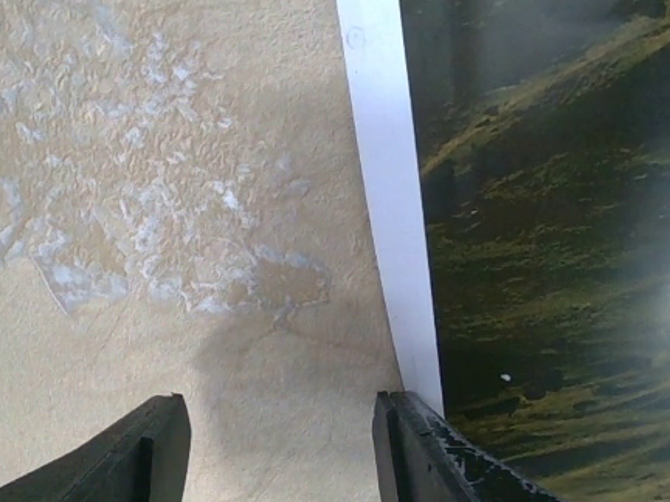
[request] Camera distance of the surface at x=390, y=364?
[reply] The surface at x=390, y=364 sits about 14.7 centimetres away.
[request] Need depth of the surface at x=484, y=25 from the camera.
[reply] Close to 12.3 centimetres.
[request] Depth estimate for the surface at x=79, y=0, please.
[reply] That's 14.1 centimetres.
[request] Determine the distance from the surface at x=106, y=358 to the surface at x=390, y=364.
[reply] Somewhere around 7.3 centimetres.
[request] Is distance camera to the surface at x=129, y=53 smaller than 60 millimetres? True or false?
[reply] false
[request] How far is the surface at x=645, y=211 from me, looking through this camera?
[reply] Depth: 12.4 centimetres.
